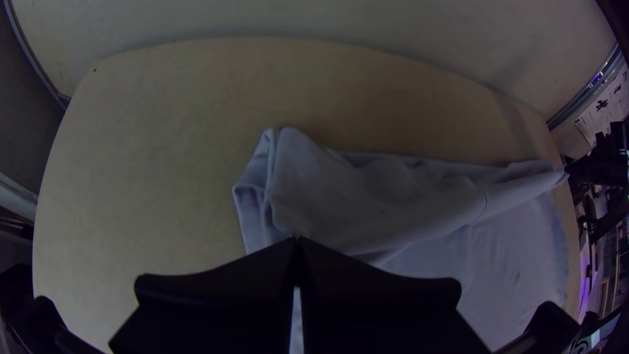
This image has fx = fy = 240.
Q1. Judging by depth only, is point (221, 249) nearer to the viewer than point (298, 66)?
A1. Yes.

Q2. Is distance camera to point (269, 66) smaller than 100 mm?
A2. No.

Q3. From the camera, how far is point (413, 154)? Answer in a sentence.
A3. Point (413, 154) appears at a camera distance of 257 mm.

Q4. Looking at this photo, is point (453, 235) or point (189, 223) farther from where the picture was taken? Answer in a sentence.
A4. Seen from the camera, of point (453, 235) and point (189, 223) the further one is point (453, 235).

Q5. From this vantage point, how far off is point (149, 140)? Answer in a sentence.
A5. Point (149, 140) has a depth from the camera of 196 mm.

